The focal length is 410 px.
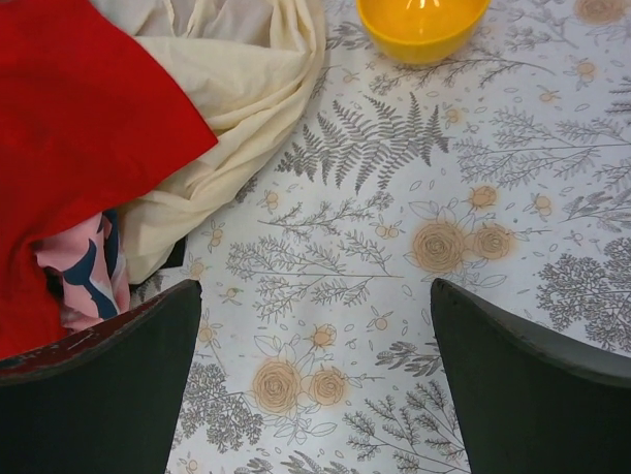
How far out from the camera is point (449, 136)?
0.352 meters

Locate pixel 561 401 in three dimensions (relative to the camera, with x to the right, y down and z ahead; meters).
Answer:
(0.043, 0.029, 0.069)

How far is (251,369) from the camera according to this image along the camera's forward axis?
0.331 meters

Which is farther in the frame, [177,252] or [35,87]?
[177,252]

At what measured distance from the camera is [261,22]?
1.175 feet

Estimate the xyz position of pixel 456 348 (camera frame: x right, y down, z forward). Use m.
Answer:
(0.043, 0.034, 0.121)

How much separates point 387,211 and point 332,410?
166 mm

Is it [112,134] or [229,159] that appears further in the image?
[229,159]

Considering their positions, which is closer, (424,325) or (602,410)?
(602,410)

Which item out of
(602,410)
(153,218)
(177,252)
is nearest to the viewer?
(602,410)

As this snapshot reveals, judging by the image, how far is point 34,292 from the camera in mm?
293

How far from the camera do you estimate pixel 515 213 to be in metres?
0.320

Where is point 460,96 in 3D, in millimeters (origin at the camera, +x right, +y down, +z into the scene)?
(130, -126, 362)

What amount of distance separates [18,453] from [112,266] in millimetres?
276

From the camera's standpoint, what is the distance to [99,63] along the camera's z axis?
0.287 m

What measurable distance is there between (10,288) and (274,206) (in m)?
0.210

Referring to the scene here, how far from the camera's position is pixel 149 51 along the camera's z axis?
296mm

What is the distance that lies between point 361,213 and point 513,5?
248 mm

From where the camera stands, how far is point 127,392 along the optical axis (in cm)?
9.2

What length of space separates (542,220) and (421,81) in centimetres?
16.6

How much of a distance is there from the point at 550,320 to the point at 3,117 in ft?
1.348

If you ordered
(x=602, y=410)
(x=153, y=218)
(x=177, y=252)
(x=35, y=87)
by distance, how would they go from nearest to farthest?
(x=602, y=410)
(x=35, y=87)
(x=153, y=218)
(x=177, y=252)

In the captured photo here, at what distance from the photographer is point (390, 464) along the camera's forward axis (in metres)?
0.287
